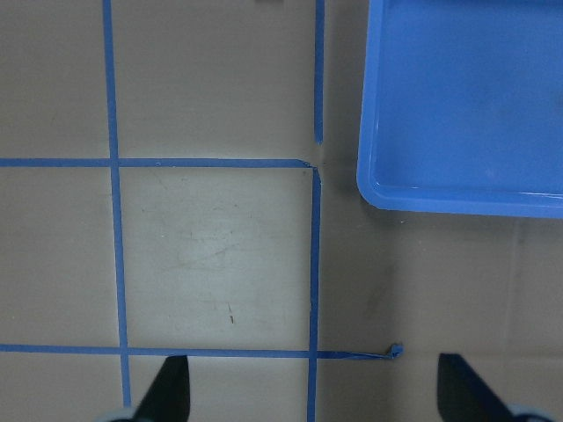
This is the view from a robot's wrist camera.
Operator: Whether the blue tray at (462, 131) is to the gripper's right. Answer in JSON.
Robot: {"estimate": true}
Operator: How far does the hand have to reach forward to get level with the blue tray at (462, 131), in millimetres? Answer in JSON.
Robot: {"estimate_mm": 325}
